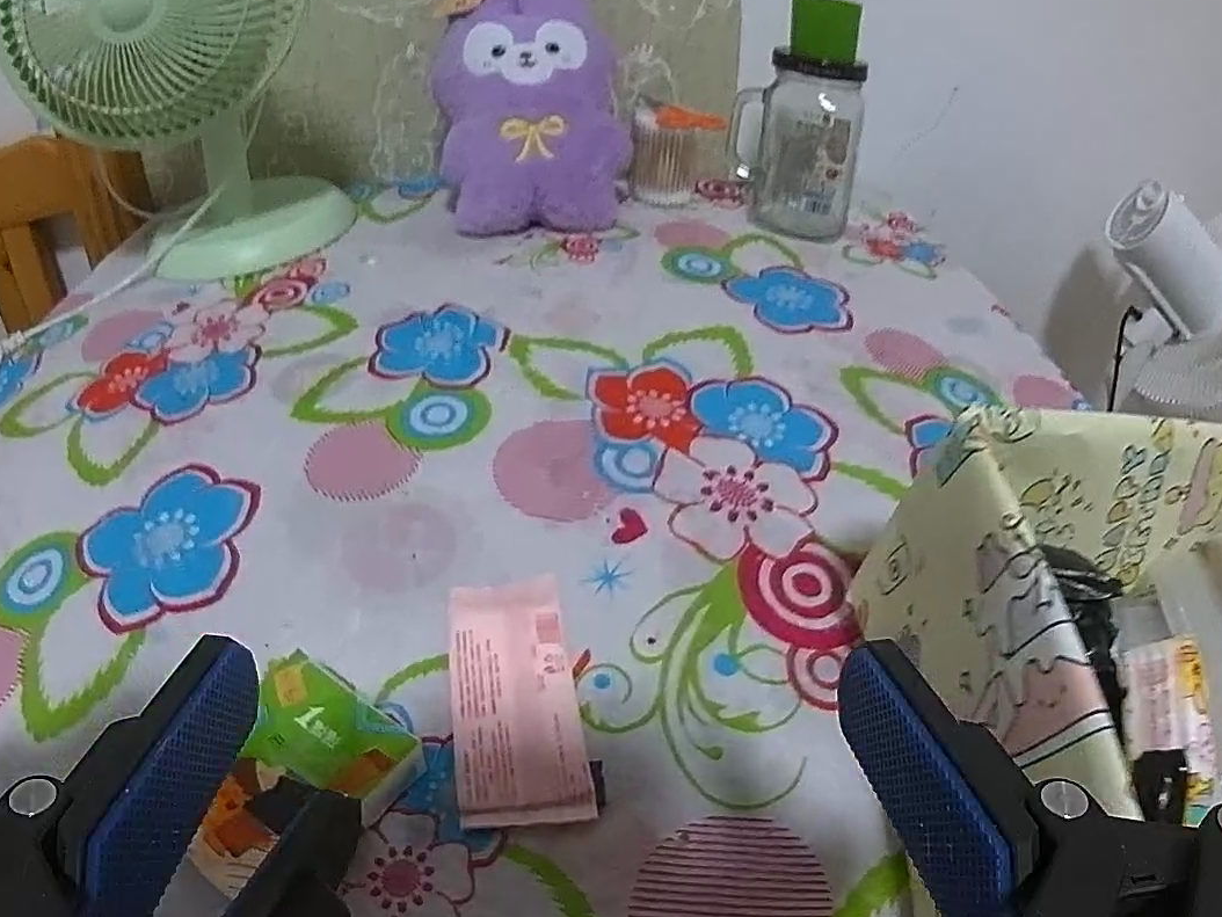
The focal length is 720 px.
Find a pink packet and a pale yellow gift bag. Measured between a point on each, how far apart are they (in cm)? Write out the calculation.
Pink packet: at (523, 771), depth ≈ 19.1 cm
Pale yellow gift bag: at (1115, 488), depth ≈ 17.6 cm
Difference across the image ≈ 20.6 cm
Depth difference = 19.1 − 17.6 = 1.5 cm
Distance = √(difference across the image² + depth difference²) = √(20.6² + 1.5²) = 20.7 cm
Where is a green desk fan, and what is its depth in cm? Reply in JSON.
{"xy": [148, 1], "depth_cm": 30.3}
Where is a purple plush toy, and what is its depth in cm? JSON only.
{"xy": [536, 148], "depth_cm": 46.7}
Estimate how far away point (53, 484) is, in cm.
29.5
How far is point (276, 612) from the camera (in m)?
0.244
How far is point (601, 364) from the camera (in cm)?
36.6
